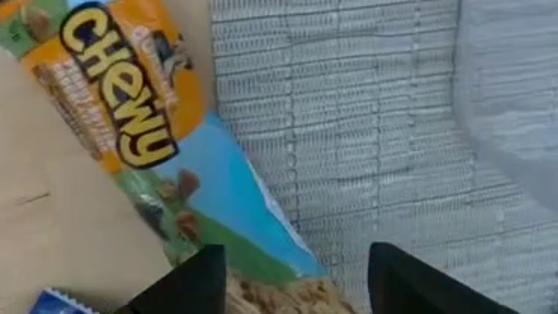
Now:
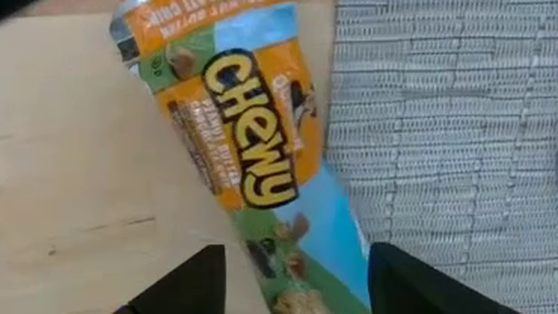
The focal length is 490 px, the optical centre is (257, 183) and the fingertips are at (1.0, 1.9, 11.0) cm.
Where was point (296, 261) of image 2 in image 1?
[188, 220]
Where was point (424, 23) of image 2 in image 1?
out of view
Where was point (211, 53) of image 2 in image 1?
[65, 10]
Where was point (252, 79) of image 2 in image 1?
[110, 33]
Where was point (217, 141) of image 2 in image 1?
[86, 103]
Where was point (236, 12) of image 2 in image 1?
out of view
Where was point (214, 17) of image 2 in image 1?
out of view
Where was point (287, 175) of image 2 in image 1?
[162, 131]
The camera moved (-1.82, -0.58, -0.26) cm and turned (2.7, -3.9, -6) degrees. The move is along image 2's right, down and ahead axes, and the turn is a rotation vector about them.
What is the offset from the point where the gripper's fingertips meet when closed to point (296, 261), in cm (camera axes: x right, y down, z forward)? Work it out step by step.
Match in image 1: (188, 220)
Lens distortion: small
Without the rotation = (188, 220) rotated by (-2.7, 3.9, 6) degrees = (217, 237)
Shift in x = 217 - 296 = -79 px
Pixels from centre = 217 - 257 = -40 px
Depth = (focal length × move right - pixels from centre × move ahead) / shift = (490 × (-1.82) - (-40) × (-0.26)) / (-79) = (-891.8 - 10.4) / (-79) = -902.2 / (-79) = 11.4 cm
Right of the camera = (x - centre x) × depth / focal length = (296 - 257) × 11.4 / 490 = 0.9 cm
Down from the camera = (y - centre y) × depth / focal length = (261 - 183) × 11.4 / 490 = 1.8 cm
From the fingertips = (right, down, depth) - fingertips = (0.9, 1.8, 11.4) - (1.0, 1.9, 11.0) = (-0.1, -0.1, 0.4) cm
Between the fingers? yes
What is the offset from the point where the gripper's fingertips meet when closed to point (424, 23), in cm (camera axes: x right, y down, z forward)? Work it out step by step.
Match in image 1: out of view, so can't triangulate
Depth ≈ 12.2 cm
Right of the camera = (x - centre x) × depth / focal length = (424 - 257) × 12.2 / 490 = 4.2 cm
Down from the camera = (y - centre y) × depth / focal length = (23 - 183) × 12.2 / 490 = -4.0 cm
From the fingertips = (right, down, depth) - fingertips = (4.2, -4.0, 12.2) - (1.0, 1.9, 11.0) = (3.2, -5.9, 1.2) cm
Between the fingers? no
